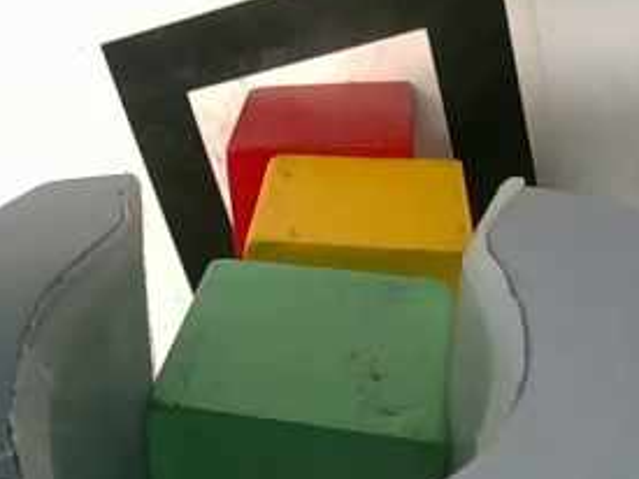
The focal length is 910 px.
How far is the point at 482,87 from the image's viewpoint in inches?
9.11

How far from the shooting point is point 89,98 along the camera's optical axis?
23.8 cm

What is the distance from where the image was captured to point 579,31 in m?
0.224

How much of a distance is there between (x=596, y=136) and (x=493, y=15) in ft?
0.131

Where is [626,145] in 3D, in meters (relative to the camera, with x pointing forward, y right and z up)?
(0.236, 0.073, 0.023)

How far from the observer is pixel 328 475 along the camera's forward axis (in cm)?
11.6

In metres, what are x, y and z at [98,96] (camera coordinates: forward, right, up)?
(0.238, -0.059, 0.038)

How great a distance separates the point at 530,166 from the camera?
240 millimetres

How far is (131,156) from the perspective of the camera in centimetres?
24.5

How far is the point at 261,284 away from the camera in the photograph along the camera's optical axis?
0.137 metres

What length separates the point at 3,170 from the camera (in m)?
0.250

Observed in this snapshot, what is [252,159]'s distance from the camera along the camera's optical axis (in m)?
0.202

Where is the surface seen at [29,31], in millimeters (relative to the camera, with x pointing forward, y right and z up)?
(230, -76, 55)
